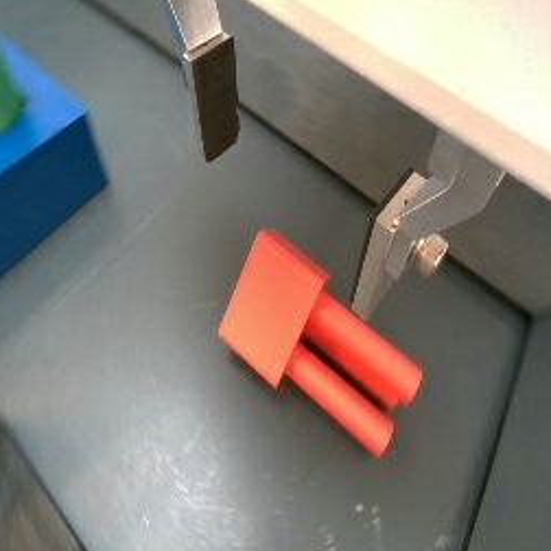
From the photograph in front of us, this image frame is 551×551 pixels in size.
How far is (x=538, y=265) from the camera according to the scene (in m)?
0.23

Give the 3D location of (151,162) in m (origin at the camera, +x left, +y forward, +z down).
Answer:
(0.104, 0.283, -0.071)

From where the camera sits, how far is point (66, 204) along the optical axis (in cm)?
24.4

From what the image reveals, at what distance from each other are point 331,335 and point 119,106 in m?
0.26

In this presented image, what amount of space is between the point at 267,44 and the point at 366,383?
0.766 feet

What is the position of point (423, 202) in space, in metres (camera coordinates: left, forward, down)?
(-0.043, 0.100, -0.016)

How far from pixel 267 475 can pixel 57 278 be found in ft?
0.56

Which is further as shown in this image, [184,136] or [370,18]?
[184,136]

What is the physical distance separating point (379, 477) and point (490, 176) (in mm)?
148

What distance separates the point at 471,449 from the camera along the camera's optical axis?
7.84 inches

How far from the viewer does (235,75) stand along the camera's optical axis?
5.72 inches

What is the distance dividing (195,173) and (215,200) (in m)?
0.03

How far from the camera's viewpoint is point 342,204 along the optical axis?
278 millimetres

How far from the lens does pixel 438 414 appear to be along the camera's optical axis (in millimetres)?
207

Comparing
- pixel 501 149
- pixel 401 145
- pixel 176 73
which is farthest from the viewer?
pixel 176 73

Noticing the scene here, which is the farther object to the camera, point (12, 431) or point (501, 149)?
point (12, 431)

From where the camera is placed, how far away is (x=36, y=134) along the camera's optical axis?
0.22m

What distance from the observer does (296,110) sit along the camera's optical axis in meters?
0.29

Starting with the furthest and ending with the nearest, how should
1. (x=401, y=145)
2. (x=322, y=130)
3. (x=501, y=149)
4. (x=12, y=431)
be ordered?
(x=322, y=130) → (x=401, y=145) → (x=12, y=431) → (x=501, y=149)

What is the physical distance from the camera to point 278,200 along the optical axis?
0.28m

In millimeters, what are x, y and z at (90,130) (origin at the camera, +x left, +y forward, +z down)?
(131, 237, -77)

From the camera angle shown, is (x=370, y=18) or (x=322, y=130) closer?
(x=370, y=18)

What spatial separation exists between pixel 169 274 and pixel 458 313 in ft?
0.67
